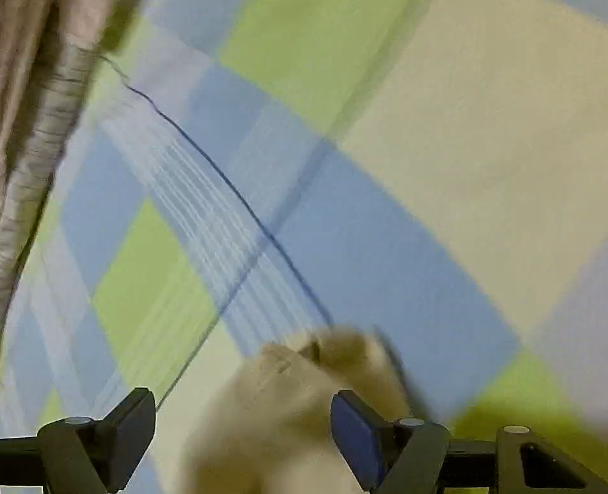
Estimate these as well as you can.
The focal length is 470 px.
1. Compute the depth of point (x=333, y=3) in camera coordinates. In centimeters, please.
The depth is 36 cm.
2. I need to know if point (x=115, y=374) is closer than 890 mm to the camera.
Yes
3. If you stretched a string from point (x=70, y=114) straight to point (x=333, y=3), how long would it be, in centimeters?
Approximately 43 cm.
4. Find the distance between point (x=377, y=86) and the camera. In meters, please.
Maybe 0.32 m.
